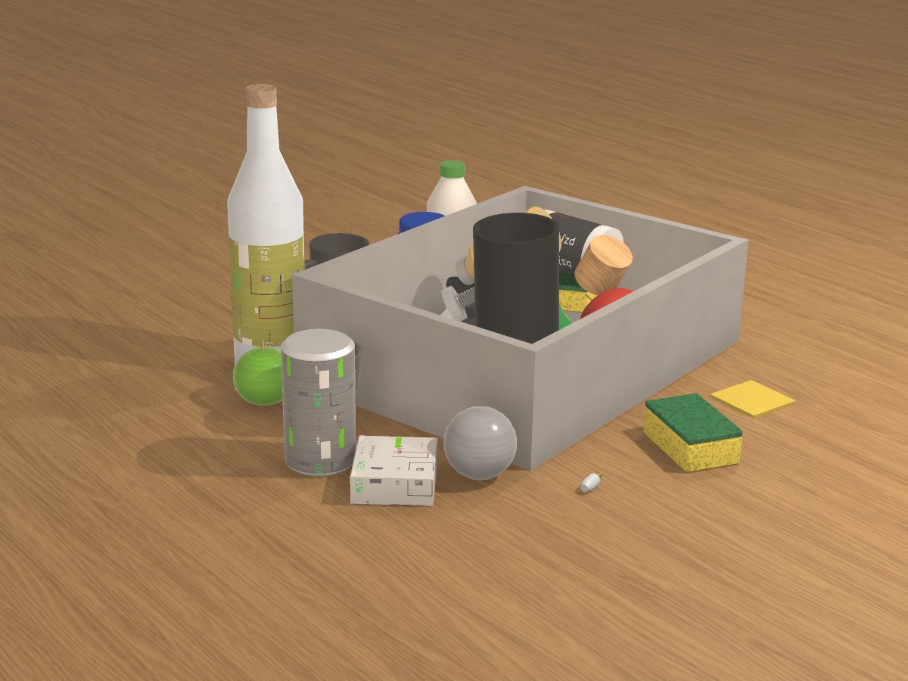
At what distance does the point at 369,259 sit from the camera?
1566 mm

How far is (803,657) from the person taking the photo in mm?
1108

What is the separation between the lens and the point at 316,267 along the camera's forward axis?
151.4cm

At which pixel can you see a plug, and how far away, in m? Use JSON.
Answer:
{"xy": [591, 482], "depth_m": 1.332}

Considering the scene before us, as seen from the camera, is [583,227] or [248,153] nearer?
[248,153]

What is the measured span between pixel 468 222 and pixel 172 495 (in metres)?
0.533

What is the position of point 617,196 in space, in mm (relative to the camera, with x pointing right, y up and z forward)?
(237, 209, 2149)

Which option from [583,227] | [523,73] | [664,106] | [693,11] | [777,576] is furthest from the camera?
[693,11]

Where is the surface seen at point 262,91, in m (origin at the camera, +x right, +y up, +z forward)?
(-0.187, 0.243, 1.445)

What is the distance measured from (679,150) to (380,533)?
1.278 m

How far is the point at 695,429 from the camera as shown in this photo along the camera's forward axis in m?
1.378

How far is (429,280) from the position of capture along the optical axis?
166.0cm

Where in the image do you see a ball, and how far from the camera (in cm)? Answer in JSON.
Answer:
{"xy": [480, 443], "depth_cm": 131.6}

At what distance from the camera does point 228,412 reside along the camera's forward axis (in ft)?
4.837

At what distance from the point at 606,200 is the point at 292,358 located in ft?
3.024

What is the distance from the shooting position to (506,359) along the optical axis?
1349 mm

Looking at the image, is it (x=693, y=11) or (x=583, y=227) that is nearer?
(x=583, y=227)

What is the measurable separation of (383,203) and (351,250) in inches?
15.64

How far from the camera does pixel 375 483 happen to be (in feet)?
4.266
